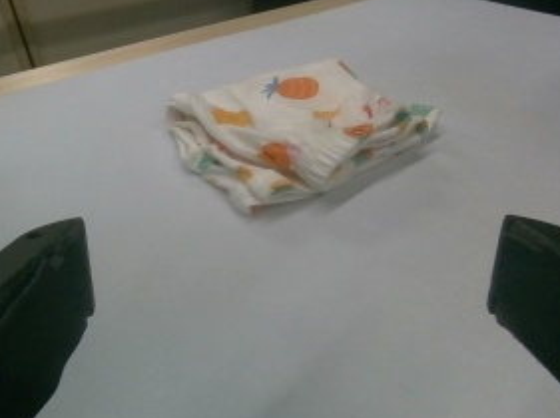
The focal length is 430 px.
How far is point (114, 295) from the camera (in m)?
0.197
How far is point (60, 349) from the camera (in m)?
0.078
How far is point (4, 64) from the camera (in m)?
1.294
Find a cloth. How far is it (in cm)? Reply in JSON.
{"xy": [291, 150], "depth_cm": 23.6}
